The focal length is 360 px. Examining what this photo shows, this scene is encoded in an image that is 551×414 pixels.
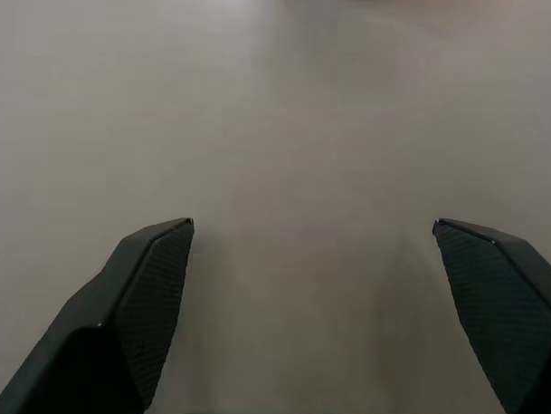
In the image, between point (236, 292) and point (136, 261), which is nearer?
point (136, 261)

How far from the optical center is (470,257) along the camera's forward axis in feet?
0.273

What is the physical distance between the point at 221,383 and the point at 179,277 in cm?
2.8

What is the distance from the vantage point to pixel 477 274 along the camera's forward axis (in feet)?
0.260

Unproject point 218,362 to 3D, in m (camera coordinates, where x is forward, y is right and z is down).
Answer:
(0.089, -0.014, 0.039)

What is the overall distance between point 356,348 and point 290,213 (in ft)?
0.140

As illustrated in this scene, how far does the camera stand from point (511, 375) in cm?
6.7

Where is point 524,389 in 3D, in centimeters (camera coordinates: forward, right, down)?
(6.3, 4.4, 3.2)

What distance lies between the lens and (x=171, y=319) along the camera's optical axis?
83mm

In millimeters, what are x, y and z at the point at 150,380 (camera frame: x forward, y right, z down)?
(70, -24, 34)

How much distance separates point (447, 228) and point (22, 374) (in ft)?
0.317

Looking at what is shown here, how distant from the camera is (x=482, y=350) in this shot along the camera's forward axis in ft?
0.254

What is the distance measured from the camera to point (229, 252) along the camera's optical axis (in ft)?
0.342

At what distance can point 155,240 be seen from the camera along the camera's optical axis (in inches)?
3.01

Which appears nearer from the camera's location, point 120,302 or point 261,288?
point 120,302

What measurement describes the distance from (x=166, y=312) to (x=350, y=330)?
0.048 metres

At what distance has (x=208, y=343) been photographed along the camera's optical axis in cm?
9.1

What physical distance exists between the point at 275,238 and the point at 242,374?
0.038 meters

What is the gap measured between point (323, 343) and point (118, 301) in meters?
0.055

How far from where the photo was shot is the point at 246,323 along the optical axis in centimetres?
9.5
